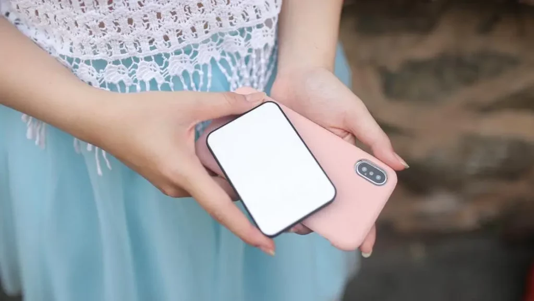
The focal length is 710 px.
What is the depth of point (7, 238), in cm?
67.4
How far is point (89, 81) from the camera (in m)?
0.54
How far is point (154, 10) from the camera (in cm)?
51.7
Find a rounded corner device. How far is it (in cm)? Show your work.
Position in the image: (342, 179)
Edge pixels: (215, 125), (378, 215)
Size in pixels = √((378 - 215)² + (215 - 125)²) = 186 px
Actual size ≈ 14.1 cm
Distance from the camera = focal length · actual size / size in pixels = 710 · 14.1 / 186 = 53.8 cm
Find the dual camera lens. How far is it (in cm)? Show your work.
Position in the image: (371, 172)
Edge pixels: (356, 163), (385, 181)
Size in pixels = √((385 - 356)² + (181 - 163)²) = 34 px
Actual size ≈ 2.6 cm
Distance from the camera = focal length · actual size / size in pixels = 710 · 2.6 / 34 = 54.3 cm
